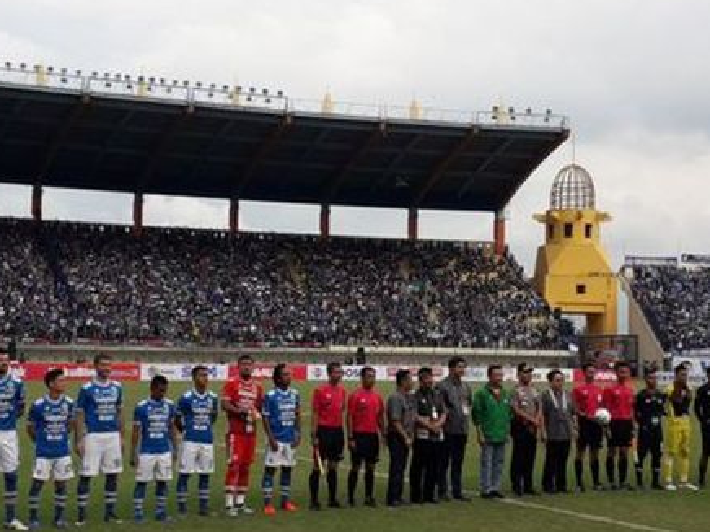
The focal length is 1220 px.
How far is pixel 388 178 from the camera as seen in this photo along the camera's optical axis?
2530 inches

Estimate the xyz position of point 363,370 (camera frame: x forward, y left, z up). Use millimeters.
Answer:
(16047, -119, -1376)

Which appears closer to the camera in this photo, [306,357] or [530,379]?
[530,379]

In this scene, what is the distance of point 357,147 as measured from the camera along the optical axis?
6055 centimetres

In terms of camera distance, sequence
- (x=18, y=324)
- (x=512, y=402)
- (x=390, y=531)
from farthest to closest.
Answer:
(x=18, y=324) > (x=512, y=402) > (x=390, y=531)

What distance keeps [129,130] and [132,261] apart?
8.49 meters

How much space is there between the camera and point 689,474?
67.2ft

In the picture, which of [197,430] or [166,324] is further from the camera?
[166,324]

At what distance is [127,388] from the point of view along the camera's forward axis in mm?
45037

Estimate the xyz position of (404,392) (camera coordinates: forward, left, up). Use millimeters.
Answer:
(16458, -674, -1722)

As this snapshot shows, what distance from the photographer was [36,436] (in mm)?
14450

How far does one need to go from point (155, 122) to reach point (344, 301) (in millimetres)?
14119

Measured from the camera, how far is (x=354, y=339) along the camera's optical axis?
60.5 metres

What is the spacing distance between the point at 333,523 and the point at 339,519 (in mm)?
297

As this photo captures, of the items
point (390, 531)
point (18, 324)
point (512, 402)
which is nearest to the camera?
point (390, 531)

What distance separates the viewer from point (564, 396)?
17987mm

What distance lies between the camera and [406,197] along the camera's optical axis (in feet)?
222

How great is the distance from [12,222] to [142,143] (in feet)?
31.0

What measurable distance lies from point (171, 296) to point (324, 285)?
28.8 ft

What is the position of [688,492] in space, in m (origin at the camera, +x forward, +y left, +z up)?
(17.92, -4.96, -3.37)

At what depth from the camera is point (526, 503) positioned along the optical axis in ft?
54.4

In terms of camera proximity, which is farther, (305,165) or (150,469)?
(305,165)

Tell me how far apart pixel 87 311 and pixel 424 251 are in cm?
2095
